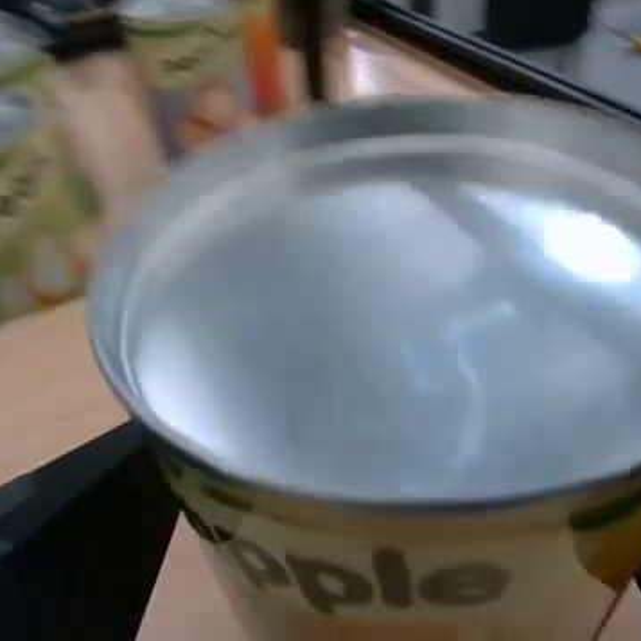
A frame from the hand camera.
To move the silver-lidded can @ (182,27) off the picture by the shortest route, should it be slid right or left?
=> left
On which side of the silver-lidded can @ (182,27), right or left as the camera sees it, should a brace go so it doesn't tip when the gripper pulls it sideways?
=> right
